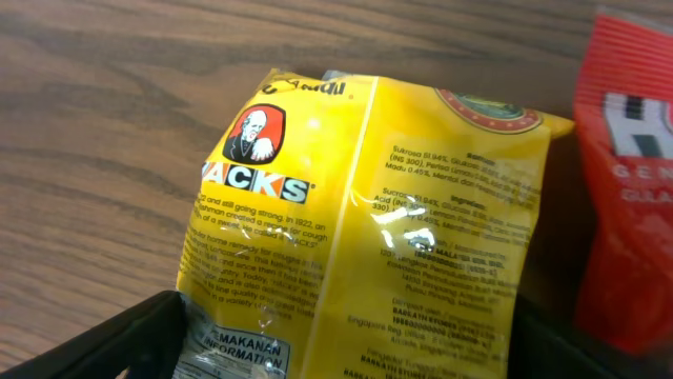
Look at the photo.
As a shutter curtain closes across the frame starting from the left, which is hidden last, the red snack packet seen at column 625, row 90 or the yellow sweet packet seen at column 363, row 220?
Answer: The red snack packet
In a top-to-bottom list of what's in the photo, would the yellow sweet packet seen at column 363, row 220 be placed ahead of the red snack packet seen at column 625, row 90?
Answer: No
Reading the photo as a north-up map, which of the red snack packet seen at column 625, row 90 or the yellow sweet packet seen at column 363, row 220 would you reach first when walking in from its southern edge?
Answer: The yellow sweet packet
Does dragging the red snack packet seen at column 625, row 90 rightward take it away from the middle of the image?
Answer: Yes
